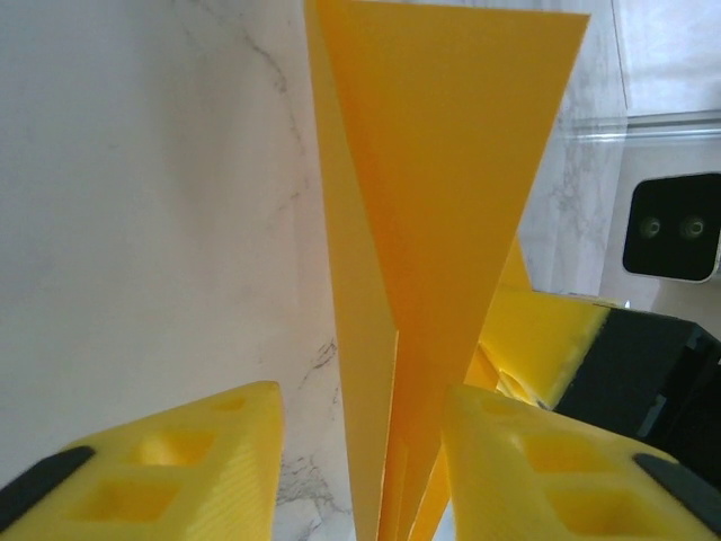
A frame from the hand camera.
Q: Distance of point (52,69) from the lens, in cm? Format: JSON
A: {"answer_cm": 8.3}
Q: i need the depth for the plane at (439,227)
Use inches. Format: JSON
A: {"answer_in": 3.7}
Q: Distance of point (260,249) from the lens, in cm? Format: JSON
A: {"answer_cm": 13.0}
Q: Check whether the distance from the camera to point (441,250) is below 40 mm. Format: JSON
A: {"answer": false}
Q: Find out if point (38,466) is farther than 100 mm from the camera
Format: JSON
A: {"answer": false}
